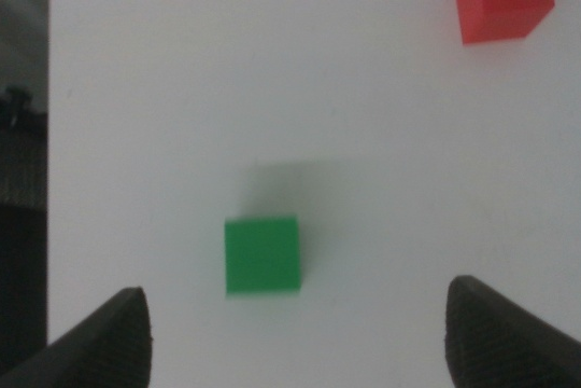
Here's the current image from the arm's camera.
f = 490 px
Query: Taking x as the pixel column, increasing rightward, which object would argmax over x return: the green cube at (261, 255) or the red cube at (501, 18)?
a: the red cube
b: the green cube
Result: a
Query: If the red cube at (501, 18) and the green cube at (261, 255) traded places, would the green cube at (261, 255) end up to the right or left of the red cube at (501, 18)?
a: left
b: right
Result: b
